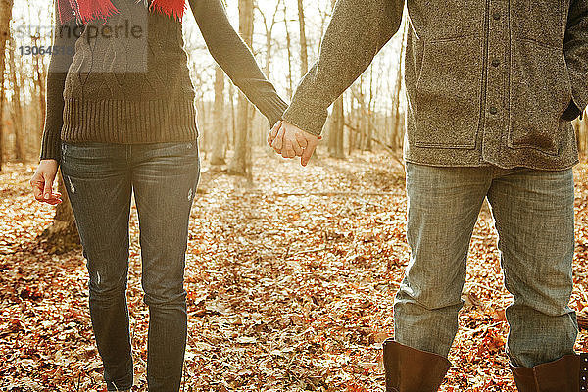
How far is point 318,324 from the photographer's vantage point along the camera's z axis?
4008 millimetres

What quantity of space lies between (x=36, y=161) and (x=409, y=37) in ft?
86.2

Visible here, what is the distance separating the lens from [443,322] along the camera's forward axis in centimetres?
201

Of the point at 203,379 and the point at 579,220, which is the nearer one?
the point at 203,379

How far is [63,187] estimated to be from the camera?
6035 millimetres

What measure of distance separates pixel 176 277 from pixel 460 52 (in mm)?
1432

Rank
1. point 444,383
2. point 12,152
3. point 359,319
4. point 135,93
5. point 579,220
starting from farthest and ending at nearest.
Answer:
point 12,152 > point 579,220 > point 359,319 > point 444,383 > point 135,93

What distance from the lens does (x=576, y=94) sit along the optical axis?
5.90 ft

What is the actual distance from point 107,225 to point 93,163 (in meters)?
0.28

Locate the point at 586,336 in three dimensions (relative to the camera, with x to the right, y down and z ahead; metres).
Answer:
(1.87, 0.90, 3.30)

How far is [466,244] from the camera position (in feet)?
6.62

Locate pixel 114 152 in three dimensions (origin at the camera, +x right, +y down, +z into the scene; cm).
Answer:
(-75, -18, 215)

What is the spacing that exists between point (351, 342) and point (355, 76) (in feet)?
7.14

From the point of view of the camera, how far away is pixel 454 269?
199 cm

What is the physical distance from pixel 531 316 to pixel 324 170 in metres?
16.5

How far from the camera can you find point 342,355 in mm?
3461

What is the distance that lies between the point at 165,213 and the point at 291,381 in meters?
1.55

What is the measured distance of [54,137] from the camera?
2332 mm

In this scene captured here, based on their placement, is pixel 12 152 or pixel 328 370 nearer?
pixel 328 370

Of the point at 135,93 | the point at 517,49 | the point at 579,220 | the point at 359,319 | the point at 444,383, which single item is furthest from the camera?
the point at 579,220

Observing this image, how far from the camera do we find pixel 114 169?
2166mm

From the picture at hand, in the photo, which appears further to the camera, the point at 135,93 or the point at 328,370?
the point at 328,370

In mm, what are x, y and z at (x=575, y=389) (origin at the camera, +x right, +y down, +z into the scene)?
(1023, 703, 1876)
